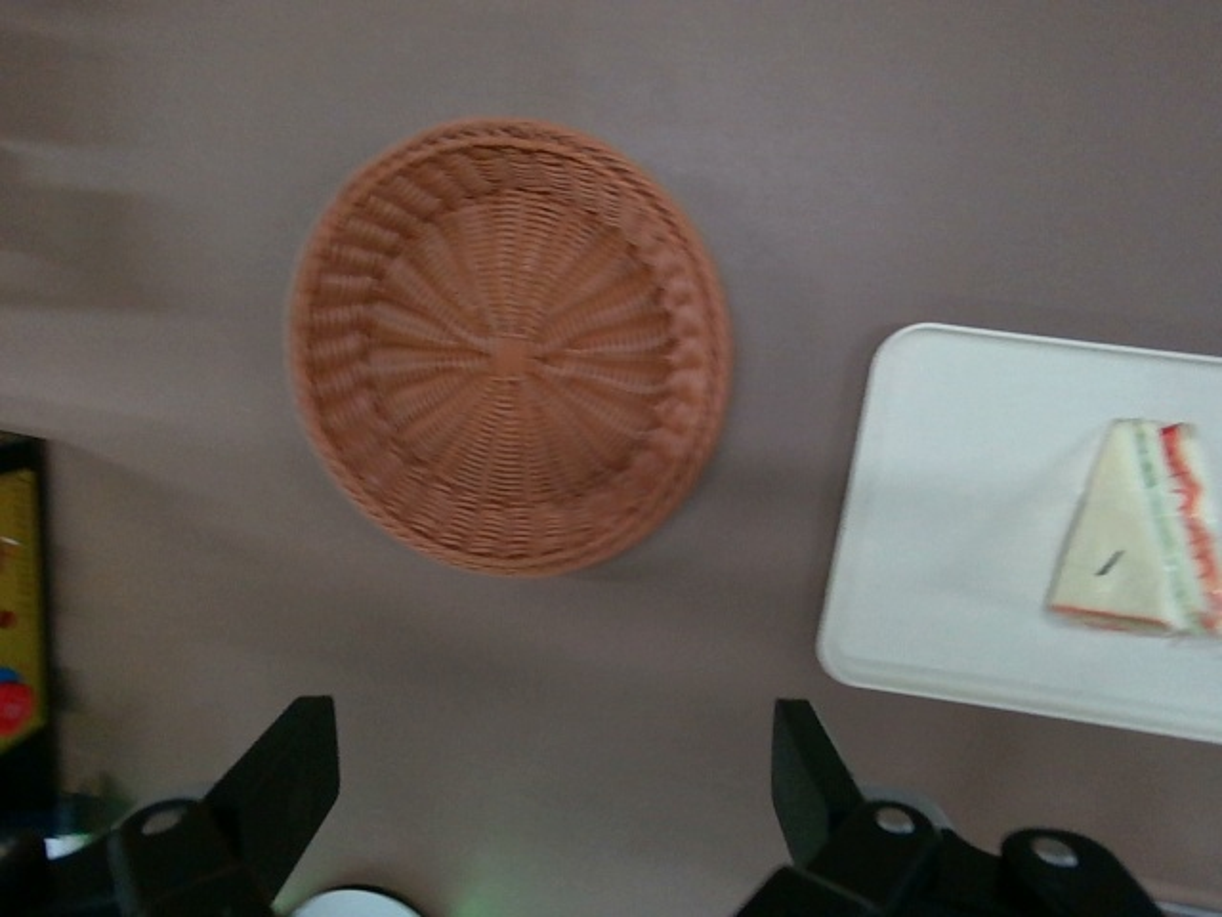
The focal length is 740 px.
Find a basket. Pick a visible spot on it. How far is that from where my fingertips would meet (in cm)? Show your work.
Where the fingertips would meet: at (561, 705), depth ≈ 16.3 cm
Basket: at (510, 329), depth ≈ 51.5 cm
Forward = object depth − fingertip depth = 51.5 − 16.3 = 35.2 cm
Right of the fingertips ≈ -6.1 cm
Down from the fingertips ≈ -14.9 cm
Straight-line distance = √(forward² + right² + down²) = √(35.2² + (-6.1)² + (-14.9)²) = 38.7 cm
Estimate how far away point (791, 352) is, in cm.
50.7
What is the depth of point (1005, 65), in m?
0.454
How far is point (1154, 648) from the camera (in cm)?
52.1
